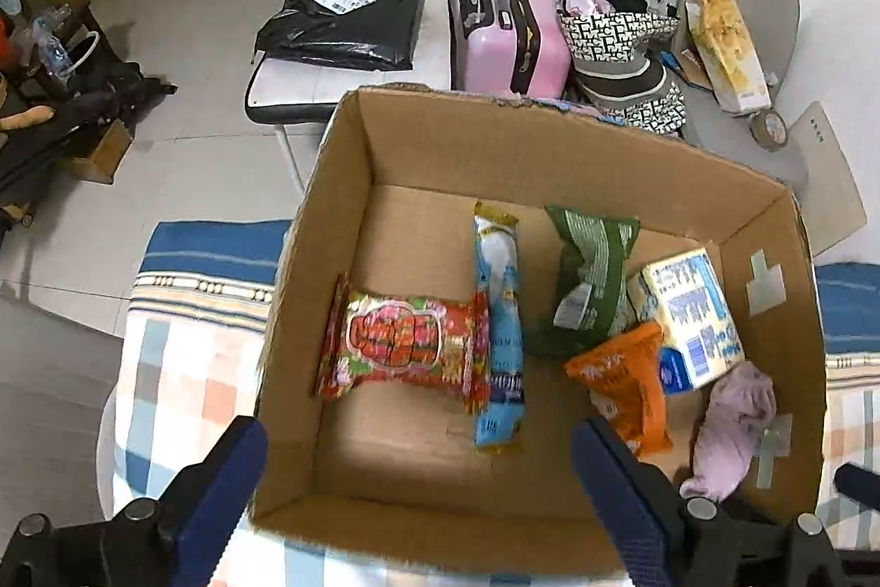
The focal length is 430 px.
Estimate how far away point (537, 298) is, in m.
0.303
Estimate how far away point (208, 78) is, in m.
1.346
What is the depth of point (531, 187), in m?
0.302
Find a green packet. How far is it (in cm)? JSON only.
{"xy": [590, 311], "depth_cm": 25.9}
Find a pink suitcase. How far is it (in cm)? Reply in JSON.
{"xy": [513, 49], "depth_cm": 74.4}
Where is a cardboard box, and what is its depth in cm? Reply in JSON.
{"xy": [380, 472], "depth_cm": 26.3}
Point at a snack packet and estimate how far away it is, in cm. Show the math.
Pixel: (497, 251)
Opposite edges: (499, 210), (499, 446)
Apparent span = 446 - 210 = 236 px
Real span ≈ 16.3 cm
Distance = focal length × real span / apparent span = 430 × 16.3 / 236 = 29.7 cm
